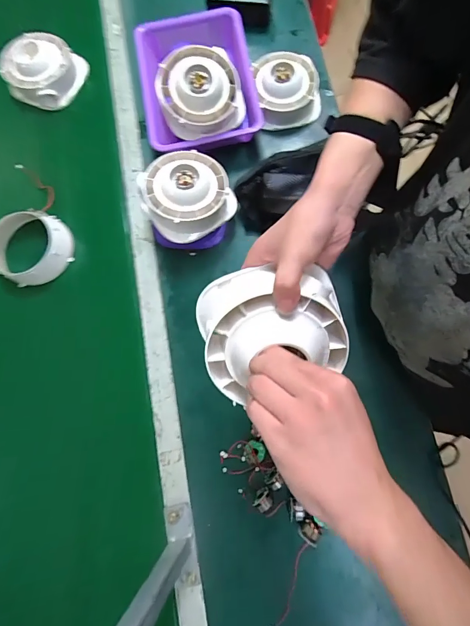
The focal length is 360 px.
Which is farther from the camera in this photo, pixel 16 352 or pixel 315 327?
pixel 16 352

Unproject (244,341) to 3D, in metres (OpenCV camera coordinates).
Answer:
(0.010, 0.022, 0.322)

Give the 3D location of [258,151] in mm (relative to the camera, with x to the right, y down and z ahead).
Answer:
(48, -315, 648)

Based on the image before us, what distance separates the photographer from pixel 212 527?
0.60 meters

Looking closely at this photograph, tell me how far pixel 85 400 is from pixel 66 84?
2.128 ft

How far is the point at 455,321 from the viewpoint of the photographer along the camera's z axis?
11.72 inches

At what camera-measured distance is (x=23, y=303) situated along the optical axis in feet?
2.56

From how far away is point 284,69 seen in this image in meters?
0.59

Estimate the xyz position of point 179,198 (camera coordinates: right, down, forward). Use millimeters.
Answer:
(-80, -179, 532)

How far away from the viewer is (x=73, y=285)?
31.88 inches

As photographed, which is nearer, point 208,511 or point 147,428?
point 208,511

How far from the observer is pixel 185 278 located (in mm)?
641

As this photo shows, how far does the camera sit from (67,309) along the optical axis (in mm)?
811

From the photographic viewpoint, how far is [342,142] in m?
0.30

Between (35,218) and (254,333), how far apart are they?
52.3cm

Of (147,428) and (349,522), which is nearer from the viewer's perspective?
(349,522)

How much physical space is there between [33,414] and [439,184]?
806 millimetres

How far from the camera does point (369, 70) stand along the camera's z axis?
30.0 centimetres

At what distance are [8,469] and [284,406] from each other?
677 millimetres

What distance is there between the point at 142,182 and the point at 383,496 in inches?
20.54

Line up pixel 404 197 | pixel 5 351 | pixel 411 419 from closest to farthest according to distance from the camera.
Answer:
pixel 404 197
pixel 411 419
pixel 5 351

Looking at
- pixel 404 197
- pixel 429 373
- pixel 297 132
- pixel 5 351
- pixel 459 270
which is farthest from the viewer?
pixel 5 351

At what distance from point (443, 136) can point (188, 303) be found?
0.47 metres
